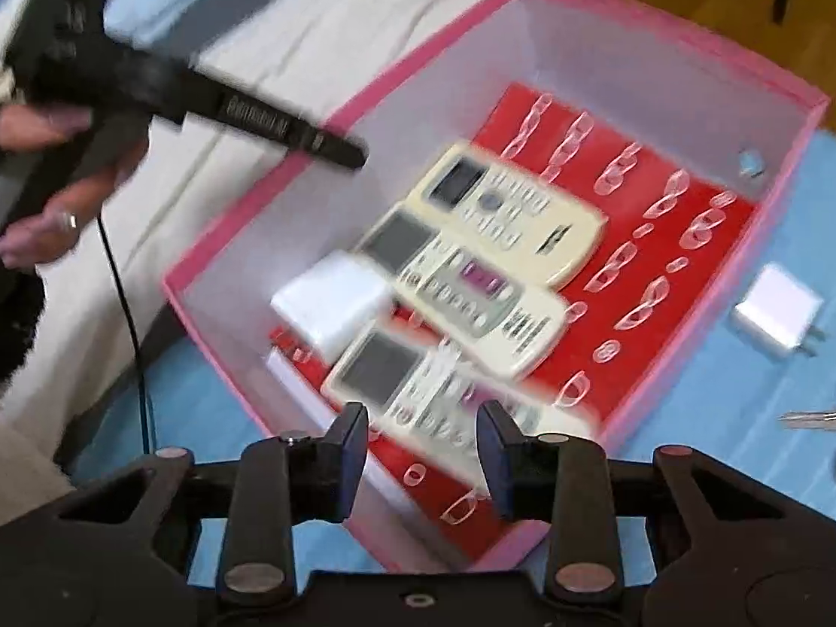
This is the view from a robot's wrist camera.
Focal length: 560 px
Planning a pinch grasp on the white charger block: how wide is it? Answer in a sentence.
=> The true width of the white charger block is 6.0cm.
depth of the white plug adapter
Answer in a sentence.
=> The white plug adapter lies at roughly 25.8cm from the camera.
